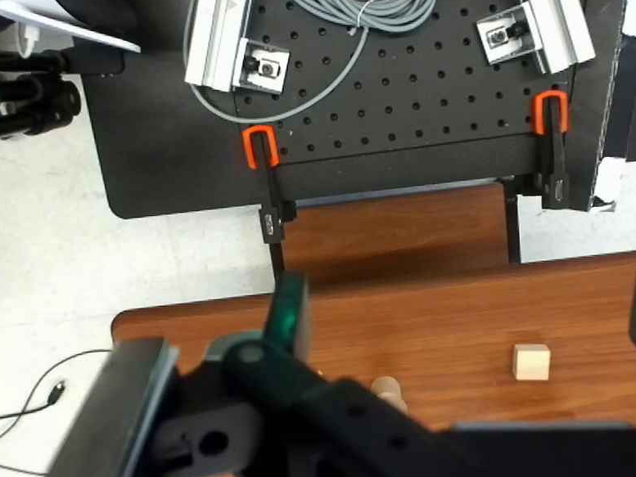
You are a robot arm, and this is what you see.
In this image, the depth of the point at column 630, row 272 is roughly 53.6 cm.
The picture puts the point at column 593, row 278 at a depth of 53.9 cm.
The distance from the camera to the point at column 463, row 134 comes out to 54.2 cm.
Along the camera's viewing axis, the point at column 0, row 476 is 150.1 cm out.
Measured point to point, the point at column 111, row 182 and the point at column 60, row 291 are 87.5 cm apart.
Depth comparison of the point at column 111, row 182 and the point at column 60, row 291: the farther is the point at column 60, row 291.
